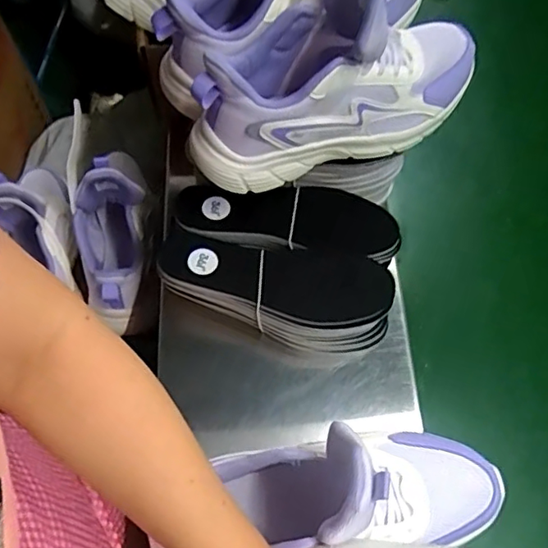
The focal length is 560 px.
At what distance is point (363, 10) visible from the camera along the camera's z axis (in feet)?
1.587

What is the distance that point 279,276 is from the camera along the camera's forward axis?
1.718 ft

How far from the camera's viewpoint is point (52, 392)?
0.292 metres

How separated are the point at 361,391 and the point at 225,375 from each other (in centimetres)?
13.0

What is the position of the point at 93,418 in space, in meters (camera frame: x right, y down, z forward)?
(-0.100, 0.080, 0.299)

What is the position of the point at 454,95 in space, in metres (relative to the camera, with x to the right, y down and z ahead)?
(0.166, -0.163, 0.547)

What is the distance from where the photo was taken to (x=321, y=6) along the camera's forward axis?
487 mm

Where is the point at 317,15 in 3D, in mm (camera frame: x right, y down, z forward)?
(36, -213, 493)

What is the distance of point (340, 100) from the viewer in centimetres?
48.1

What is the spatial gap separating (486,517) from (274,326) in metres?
0.231

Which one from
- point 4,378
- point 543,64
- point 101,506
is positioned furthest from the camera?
point 543,64

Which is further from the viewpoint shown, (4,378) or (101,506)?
(101,506)

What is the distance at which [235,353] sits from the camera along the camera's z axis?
0.568 meters

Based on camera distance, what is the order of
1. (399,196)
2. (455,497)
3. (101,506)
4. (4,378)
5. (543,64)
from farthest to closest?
(543,64) → (399,196) → (101,506) → (455,497) → (4,378)

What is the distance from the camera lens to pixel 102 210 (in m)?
0.756

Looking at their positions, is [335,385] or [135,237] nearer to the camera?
[335,385]

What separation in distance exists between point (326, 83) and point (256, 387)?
26.9 cm

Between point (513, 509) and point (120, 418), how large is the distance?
387 mm

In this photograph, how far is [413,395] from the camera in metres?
0.520

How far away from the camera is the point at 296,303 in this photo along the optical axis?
1.648 feet

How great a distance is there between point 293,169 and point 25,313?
0.989ft

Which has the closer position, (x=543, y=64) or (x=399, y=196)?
(x=399, y=196)

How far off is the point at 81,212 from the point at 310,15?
13.56 inches
